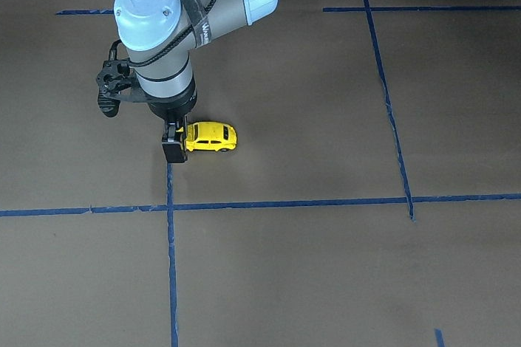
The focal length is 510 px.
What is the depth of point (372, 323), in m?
0.776
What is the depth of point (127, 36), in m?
0.588
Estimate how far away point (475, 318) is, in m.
0.782
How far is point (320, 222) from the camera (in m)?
0.836
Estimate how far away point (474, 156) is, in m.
0.892
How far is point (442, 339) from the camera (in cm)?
76.4
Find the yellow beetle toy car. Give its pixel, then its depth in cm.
(202, 136), 85.2 cm
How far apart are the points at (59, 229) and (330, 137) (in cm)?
48.5
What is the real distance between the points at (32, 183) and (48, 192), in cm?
3.2
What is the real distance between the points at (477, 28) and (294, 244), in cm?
59.1
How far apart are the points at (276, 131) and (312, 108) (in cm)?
8.4
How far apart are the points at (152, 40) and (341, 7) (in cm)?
57.0
